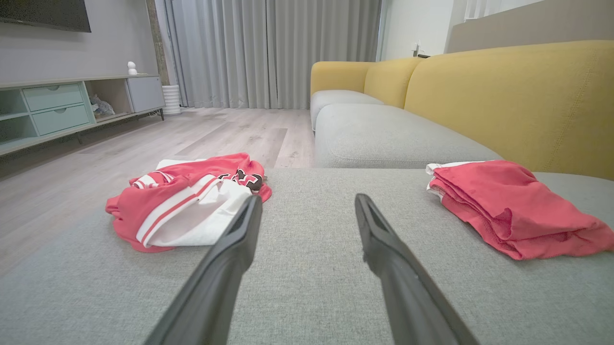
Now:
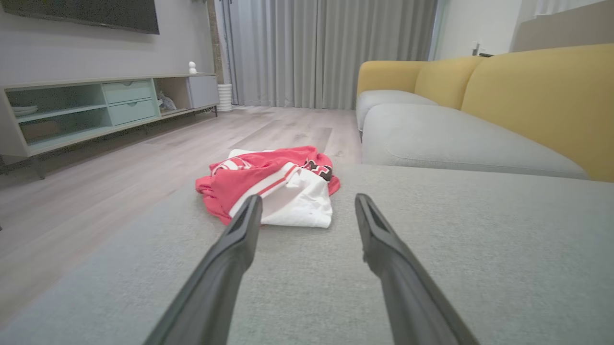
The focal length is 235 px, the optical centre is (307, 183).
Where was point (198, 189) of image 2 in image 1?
[108, 211]
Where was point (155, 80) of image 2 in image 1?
[87, 83]
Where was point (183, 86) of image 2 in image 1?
[121, 88]
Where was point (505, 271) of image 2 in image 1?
hidden
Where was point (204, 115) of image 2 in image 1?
[148, 119]
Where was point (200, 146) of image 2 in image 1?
[144, 154]
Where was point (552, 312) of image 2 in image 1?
[456, 310]
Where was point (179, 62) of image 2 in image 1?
[116, 62]
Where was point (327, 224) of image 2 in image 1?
hidden
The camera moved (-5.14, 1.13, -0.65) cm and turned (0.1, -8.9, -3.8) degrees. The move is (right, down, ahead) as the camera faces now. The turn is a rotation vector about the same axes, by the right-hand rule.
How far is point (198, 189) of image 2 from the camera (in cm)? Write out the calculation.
In image 1: (108, 211)
Lens distortion: too large to triangulate
Depth by eye ≈ 32.3 cm
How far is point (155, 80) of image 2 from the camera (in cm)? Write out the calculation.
In image 1: (87, 83)
Lens distortion: too large to triangulate
Depth by eye ≈ 226.6 cm
